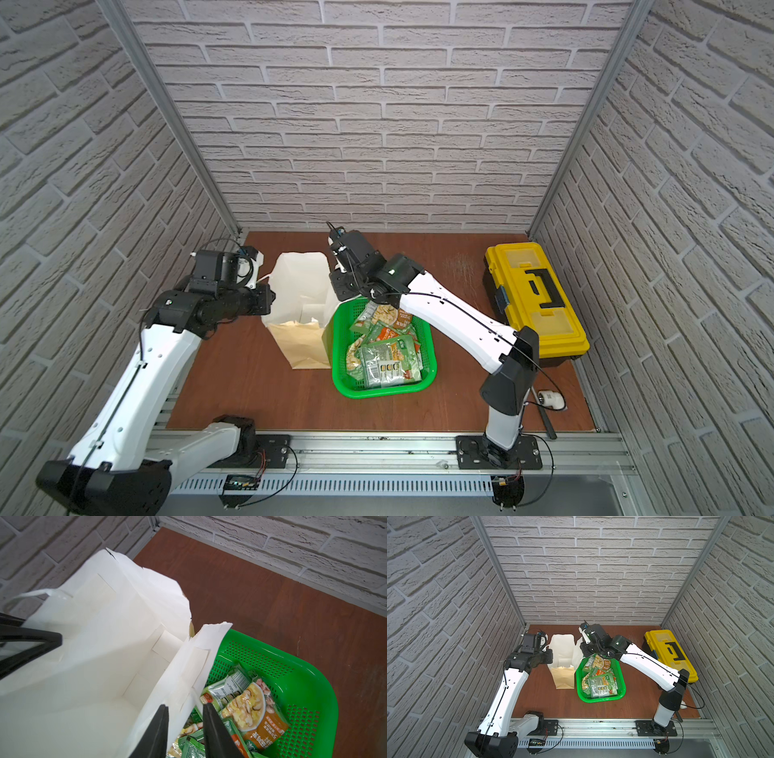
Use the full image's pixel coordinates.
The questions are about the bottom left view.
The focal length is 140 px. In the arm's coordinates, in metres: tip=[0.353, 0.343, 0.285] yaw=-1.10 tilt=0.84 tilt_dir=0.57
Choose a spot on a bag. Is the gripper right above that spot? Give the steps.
Bag: at (94, 662)
Going straight down, the gripper lands at: (192, 708)
Error right in the image ~ -0.178 m
Error up in the image ~ 0.054 m
Image right, in the arm's axes = (cos(yaw), sin(yaw)) = (cos(-1.10), sin(-1.10)) = (0.454, -0.891)
Image up, in the arm's axes = (-sin(yaw), cos(yaw)) = (0.891, 0.454)
Move = error right * image right + error up * image up = -0.178 * (0.454, -0.891) + 0.054 * (0.891, 0.454) = (-0.033, 0.183) m
Goal = tip + move = (0.353, 0.343) + (-0.033, 0.183) = (0.320, 0.526) m
Length of the move = sqrt((-0.033)**2 + 0.183**2) = 0.186 m
Lined up (within 0.02 m)? 0.186 >= 0.02, so no
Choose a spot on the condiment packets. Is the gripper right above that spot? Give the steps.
Condiment packets: at (251, 710)
Going straight down, the gripper lands at: (192, 708)
Error right in the image ~ 0.109 m
Error up in the image ~ -0.022 m
Image right, in the arm's axes = (cos(yaw), sin(yaw)) = (cos(-1.10), sin(-1.10)) = (0.454, -0.891)
Image up, in the arm's axes = (-sin(yaw), cos(yaw)) = (0.891, 0.454)
Move = error right * image right + error up * image up = 0.109 * (0.454, -0.891) + (-0.022) * (0.891, 0.454) = (0.030, -0.107) m
Goal = tip + move = (0.353, 0.343) + (0.030, -0.107) = (0.383, 0.236) m
Length of the move = sqrt(0.030**2 + (-0.107)**2) = 0.111 m
Lined up (within 0.02 m)? 0.111 >= 0.02, so no
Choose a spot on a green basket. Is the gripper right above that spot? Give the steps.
Green basket: at (314, 683)
Going straight down, the gripper lands at: (192, 708)
Error right in the image ~ 0.215 m
Error up in the image ~ 0.028 m
Image right, in the arm's axes = (cos(yaw), sin(yaw)) = (cos(-1.10), sin(-1.10)) = (0.454, -0.891)
Image up, in the arm's axes = (-sin(yaw), cos(yaw)) = (0.891, 0.454)
Move = error right * image right + error up * image up = 0.215 * (0.454, -0.891) + 0.028 * (0.891, 0.454) = (0.123, -0.179) m
Goal = tip + move = (0.353, 0.343) + (0.123, -0.179) = (0.476, 0.164) m
Length of the move = sqrt(0.123**2 + (-0.179)**2) = 0.217 m
Lined up (within 0.02 m)? 0.217 >= 0.02, so no
